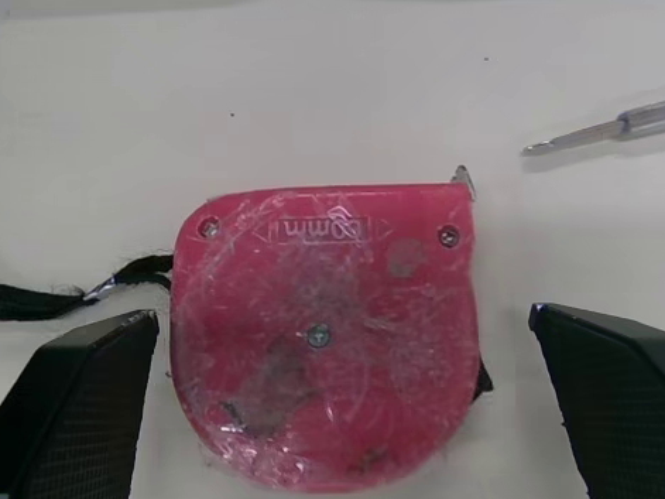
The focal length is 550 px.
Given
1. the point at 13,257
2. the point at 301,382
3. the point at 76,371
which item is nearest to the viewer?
the point at 76,371

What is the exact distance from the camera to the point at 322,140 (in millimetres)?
133

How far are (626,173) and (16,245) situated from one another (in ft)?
0.45

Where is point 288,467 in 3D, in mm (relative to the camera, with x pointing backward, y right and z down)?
(-92, -7, 37)

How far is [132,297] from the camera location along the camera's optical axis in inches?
4.63

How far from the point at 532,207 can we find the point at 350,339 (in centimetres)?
5.6

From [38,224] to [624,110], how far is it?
136 mm

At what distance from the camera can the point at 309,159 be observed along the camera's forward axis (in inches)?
5.17

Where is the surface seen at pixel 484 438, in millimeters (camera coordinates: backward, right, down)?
(-112, 31, 38)

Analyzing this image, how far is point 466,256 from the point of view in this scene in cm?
10.1

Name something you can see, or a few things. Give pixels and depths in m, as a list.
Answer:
- red tape measure (325, 334): 0.096 m

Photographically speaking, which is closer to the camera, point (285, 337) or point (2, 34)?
point (285, 337)

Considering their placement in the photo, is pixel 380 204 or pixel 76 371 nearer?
pixel 76 371

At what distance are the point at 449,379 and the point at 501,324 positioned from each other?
2.8cm

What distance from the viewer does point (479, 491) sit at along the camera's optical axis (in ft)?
0.36

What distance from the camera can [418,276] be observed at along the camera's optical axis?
99 millimetres

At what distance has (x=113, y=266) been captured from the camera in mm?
121

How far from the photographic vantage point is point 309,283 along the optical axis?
9.8 cm
